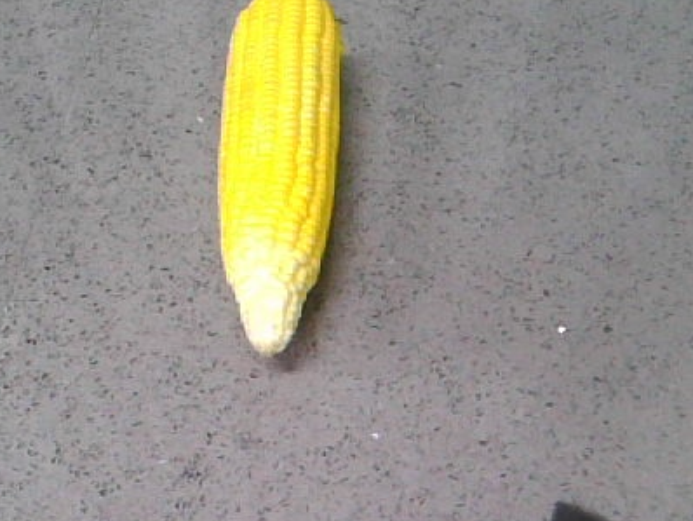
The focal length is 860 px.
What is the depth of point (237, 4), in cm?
45.4
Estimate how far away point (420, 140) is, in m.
0.39
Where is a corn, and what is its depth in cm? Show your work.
Pixel: (281, 121)
Edge pixels: (220, 166), (335, 173)
Apparent size = sqrt((335 - 220)^2 + (173 - 166)^2) = 115 px
Physical size ≈ 4.5 cm
Depth = focal length * physical size / apparent size = 860 * 4.5 / 115 = 33.7 cm
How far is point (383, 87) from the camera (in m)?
0.41
